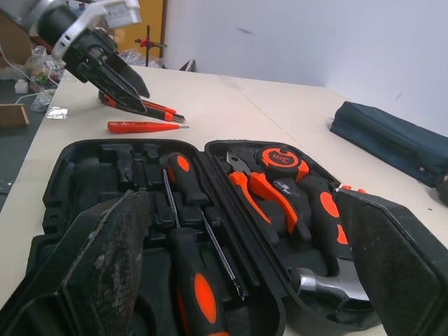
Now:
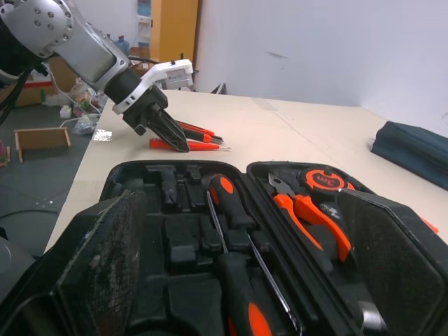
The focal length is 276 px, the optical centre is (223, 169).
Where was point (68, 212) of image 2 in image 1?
[19, 193]
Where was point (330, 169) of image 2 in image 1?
[286, 147]
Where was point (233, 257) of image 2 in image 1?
[184, 231]
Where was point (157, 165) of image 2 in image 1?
[113, 144]
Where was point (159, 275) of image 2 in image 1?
hidden
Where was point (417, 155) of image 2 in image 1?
[370, 134]
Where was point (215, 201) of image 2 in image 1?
[172, 179]
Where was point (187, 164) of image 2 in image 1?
[145, 142]
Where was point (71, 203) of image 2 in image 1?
[21, 183]
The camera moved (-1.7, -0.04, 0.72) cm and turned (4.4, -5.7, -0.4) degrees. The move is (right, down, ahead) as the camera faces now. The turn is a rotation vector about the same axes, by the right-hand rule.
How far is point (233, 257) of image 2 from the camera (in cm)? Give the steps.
Match in image 1: (184, 231)
Lens distortion: small
Corrected for the turn = (184, 231) rotated by (-4.4, 5.7, 0.4) degrees = (211, 253)
Parallax in x = 211 − 233 = -22 px
Pixels from centre = 211 − 223 = -12 px
Depth = (focal length × move right − pixels from centre × move ahead) / parallax = (276 × (-1.7) − (-12) × 0.72) / (-22) = (-469.2 − (-8.64)) / (-22) = -460.56 / (-22) = 20.9 cm
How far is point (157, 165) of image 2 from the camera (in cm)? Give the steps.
Match in image 1: (113, 144)
Lens distortion: small
Corrected for the turn = (113, 144) rotated by (-4.4, 5.7, 0.4) degrees = (144, 165)
Parallax in x = 144 − 157 = -13 px
Pixels from centre = 144 − 223 = -79 px
Depth = (focal length × move right − pixels from centre × move ahead) / parallax = (276 × (-1.7) − (-79) × 0.72) / (-13) = (-469.2 − (-56.88)) / (-13) = -412.32 / (-13) = 31.7 cm
